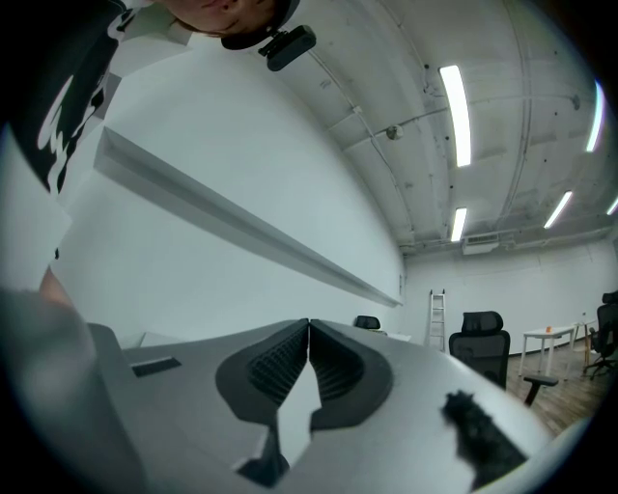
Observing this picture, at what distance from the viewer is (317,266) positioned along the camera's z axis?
1.293 meters

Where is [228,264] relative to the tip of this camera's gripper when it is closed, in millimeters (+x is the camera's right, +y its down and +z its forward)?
(-448, 50, 633)

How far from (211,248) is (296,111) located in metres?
1.494

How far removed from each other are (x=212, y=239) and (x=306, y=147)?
3.662 feet

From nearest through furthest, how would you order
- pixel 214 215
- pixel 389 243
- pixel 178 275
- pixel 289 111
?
1. pixel 178 275
2. pixel 214 215
3. pixel 289 111
4. pixel 389 243

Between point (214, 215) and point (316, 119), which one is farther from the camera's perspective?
point (316, 119)

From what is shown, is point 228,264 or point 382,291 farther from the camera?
point 382,291

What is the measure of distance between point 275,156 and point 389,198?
2.264 m

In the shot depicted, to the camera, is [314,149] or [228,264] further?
[314,149]

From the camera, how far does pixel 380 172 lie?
1.963 meters

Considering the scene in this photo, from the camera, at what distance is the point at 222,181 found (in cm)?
64.1

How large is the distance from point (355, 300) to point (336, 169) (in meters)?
1.633

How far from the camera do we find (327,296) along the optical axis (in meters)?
1.356

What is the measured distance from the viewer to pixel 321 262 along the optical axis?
4.290 feet

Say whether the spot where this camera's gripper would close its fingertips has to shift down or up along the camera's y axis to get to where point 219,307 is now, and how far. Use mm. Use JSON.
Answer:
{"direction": "down", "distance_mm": 269}

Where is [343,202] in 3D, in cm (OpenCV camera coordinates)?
(35.7, -48.6, 154.3)

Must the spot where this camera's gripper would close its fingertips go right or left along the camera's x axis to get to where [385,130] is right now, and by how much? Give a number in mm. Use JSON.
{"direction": "right", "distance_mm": 861}

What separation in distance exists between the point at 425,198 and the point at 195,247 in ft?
11.193

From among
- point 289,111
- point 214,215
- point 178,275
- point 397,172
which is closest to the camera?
point 178,275

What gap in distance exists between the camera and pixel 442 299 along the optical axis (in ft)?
10.078

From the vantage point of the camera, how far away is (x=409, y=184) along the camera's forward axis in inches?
86.07

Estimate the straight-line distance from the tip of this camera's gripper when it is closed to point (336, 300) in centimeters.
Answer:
147.3

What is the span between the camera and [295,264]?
1110 mm

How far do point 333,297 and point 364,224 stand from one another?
3.586 feet

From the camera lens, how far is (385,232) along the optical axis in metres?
2.777

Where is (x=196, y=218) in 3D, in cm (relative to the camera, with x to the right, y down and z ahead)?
(-59.5, -14.5, 63.8)

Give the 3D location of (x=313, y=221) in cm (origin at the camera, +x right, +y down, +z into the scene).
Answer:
(2.0, -19.5, 112.7)
